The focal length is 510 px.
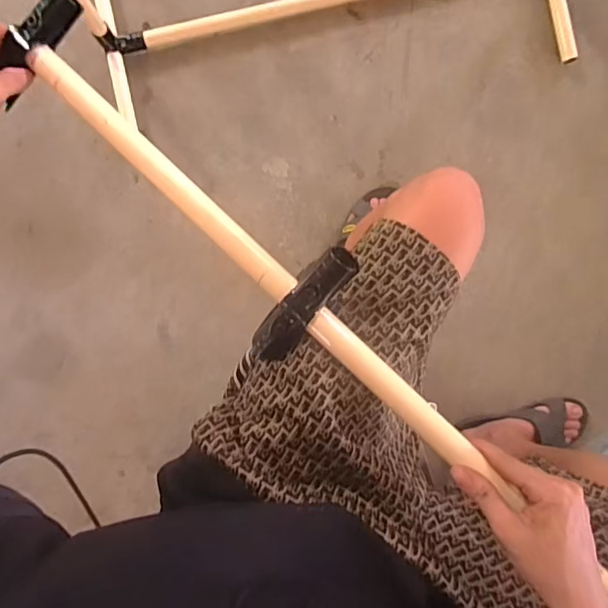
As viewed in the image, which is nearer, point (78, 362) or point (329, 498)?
point (329, 498)

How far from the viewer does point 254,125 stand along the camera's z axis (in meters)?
0.976

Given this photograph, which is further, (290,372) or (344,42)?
(344,42)

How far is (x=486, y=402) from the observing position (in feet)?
3.196

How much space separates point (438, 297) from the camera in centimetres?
48.1

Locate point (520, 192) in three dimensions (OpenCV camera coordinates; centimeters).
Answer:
(40.1, -20.7, 93.9)

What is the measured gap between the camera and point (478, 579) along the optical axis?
1.606ft

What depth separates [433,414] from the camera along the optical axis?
0.455 meters

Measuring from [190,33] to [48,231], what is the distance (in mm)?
471

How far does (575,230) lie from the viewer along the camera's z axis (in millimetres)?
934

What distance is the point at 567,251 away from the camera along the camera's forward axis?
3.090ft

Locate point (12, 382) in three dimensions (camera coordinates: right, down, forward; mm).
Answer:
(-564, 151, 981)

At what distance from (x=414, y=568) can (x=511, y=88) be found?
873 mm

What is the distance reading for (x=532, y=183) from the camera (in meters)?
0.935

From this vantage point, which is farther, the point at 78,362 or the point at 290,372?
the point at 78,362

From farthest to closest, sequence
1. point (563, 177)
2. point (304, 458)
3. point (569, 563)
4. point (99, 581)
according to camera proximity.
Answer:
point (563, 177), point (304, 458), point (569, 563), point (99, 581)

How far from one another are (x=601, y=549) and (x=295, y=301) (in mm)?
386

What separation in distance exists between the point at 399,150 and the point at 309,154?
0.173 meters

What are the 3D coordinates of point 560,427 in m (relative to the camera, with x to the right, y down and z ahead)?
(0.465, 0.224, 0.919)

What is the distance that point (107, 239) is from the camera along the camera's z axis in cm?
98.7

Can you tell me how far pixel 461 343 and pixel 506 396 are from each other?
134 mm

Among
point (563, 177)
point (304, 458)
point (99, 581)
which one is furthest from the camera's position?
point (563, 177)

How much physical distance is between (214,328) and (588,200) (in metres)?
0.732
